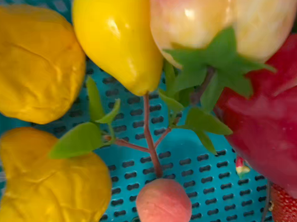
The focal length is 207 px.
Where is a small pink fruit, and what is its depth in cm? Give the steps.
Pixel: (164, 208)
Opposite edges: (140, 221), (187, 195)
Size in pixels = √((187 - 140)² + (221 - 195)²) = 54 px
Real size ≈ 3.5 cm
Depth = focal length × real size / size in pixels = 207 × 3.5 / 54 = 13.4 cm
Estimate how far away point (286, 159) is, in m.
0.098
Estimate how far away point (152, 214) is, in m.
0.132
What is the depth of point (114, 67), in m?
0.116
